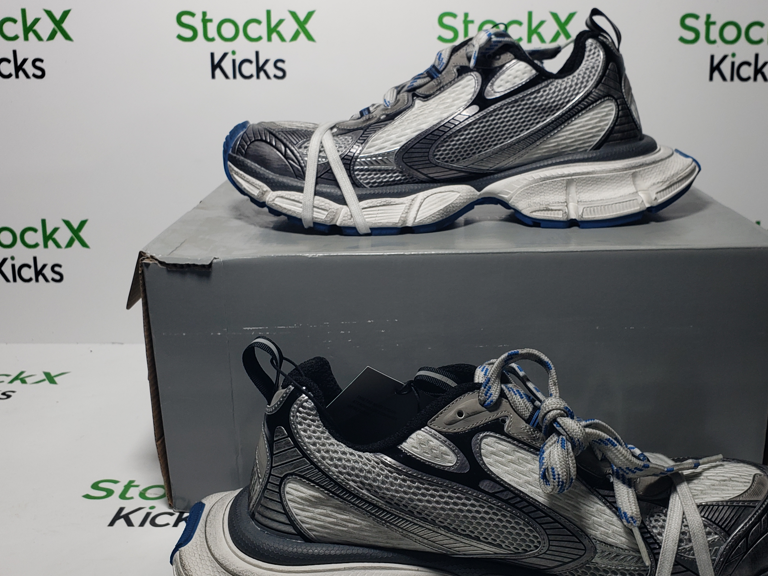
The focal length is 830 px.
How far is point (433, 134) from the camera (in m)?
0.505
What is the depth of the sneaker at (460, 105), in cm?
56.4
